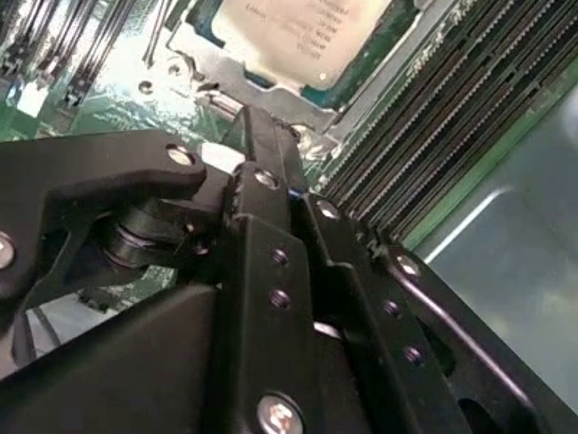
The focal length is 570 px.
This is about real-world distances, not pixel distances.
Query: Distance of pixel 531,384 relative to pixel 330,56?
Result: It's about 10.8 centimetres.
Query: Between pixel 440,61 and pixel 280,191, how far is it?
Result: About 8.7 centimetres, straight-line.
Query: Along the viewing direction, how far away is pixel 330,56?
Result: Estimated at 17.6 centimetres.
